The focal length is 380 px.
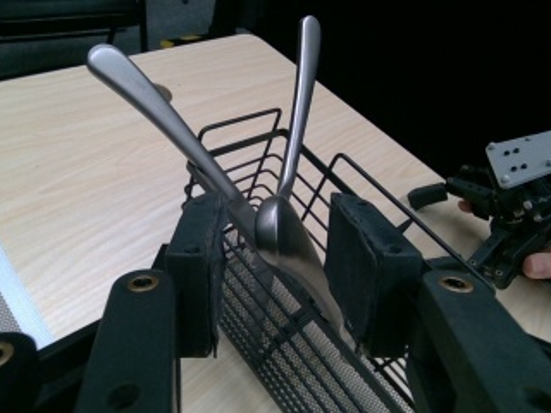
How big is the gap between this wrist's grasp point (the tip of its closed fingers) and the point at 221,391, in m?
0.194

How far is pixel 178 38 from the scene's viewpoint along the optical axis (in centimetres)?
170.6

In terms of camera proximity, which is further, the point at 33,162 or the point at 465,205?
the point at 465,205

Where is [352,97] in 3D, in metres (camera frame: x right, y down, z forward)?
(0.290, -0.419, 1.457)

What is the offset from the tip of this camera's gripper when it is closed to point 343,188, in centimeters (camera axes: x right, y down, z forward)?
(4.1, -1.9, 12.1)

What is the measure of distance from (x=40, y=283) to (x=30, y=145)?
0.153 meters

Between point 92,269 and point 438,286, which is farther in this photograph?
point 92,269

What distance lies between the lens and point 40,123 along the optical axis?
0.366 meters

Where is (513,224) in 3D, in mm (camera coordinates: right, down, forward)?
(210, 16, 346)

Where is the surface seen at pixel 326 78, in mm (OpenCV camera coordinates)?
(200, -512, 1509)

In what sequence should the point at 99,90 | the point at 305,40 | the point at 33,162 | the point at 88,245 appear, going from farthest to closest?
the point at 99,90 → the point at 33,162 → the point at 88,245 → the point at 305,40

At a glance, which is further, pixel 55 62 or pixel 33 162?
pixel 55 62

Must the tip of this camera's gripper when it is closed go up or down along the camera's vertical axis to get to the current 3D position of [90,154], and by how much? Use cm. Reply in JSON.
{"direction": "up", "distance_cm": 6.0}

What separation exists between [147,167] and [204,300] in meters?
0.320

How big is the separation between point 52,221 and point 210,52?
1.151ft

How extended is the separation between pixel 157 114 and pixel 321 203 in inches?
9.70

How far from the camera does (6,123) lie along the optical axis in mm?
354

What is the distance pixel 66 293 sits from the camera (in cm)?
26.8

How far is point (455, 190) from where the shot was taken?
16.27 inches

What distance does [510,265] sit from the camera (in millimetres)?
334

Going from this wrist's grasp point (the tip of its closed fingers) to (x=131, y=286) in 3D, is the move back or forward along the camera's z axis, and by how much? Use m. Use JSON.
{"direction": "back", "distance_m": 0.046}

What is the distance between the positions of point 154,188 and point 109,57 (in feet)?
0.648

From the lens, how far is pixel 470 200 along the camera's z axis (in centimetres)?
40.9

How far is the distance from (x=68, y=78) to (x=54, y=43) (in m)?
1.333

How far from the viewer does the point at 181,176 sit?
1.230 feet

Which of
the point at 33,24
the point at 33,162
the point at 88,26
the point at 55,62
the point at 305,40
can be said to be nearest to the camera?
the point at 305,40

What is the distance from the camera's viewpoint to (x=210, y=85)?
1.607ft
